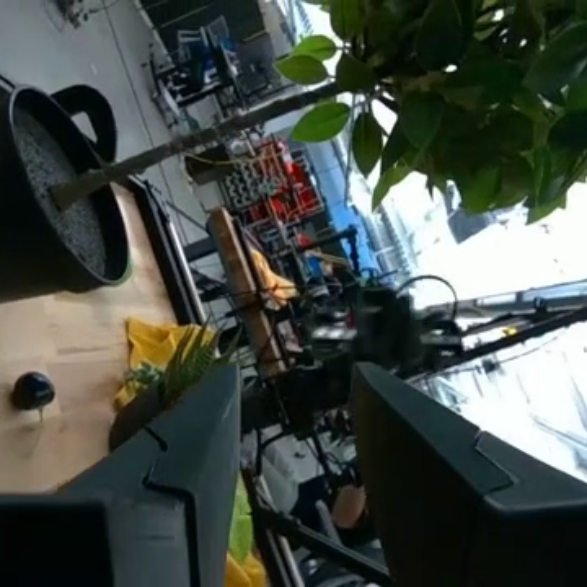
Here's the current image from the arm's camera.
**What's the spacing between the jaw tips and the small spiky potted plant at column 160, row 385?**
About 34.6 cm.

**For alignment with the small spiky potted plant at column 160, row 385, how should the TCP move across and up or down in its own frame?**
9.0 cm left and 16.3 cm down.

